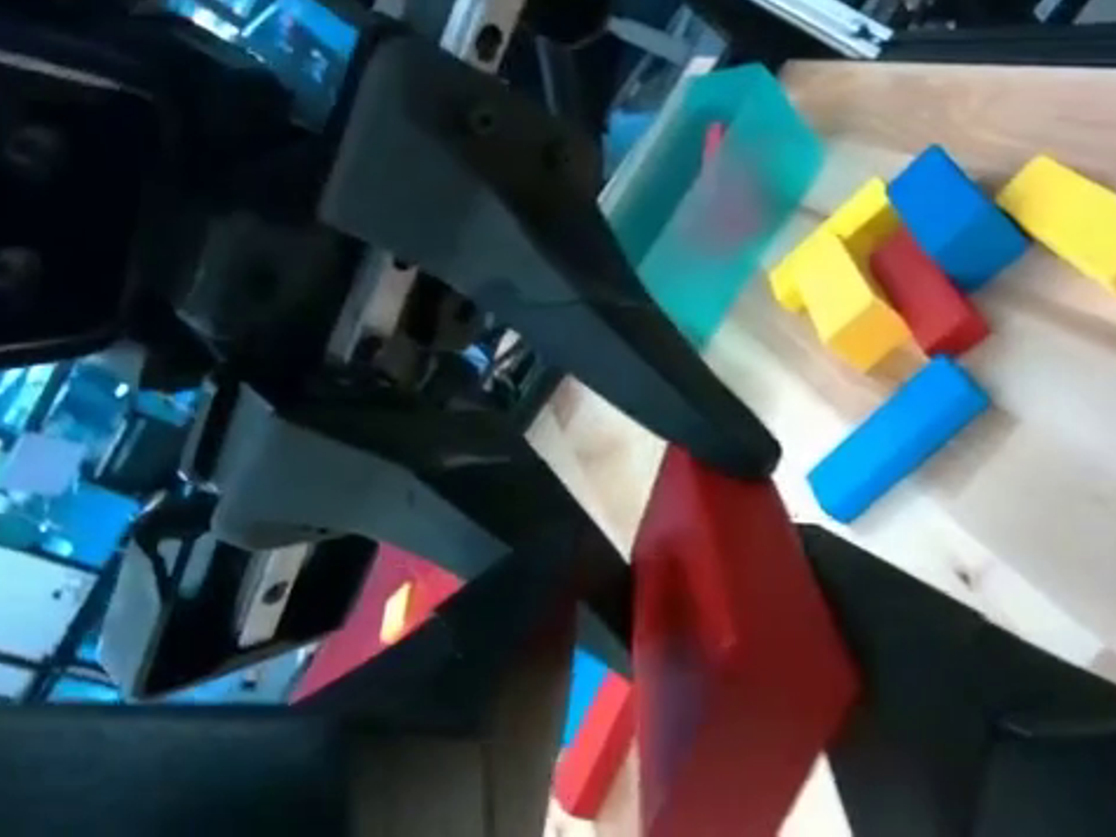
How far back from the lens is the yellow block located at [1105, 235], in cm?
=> Around 26.0 centimeters.
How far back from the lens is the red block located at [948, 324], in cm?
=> Around 29.9 centimeters.
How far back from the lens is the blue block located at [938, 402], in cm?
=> Around 28.6 centimeters.
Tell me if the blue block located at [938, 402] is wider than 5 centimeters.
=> no
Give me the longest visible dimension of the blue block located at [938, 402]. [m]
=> I'd put the blue block located at [938, 402] at 0.074 meters.
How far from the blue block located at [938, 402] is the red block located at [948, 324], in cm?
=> Best guess: 3.5 centimeters.
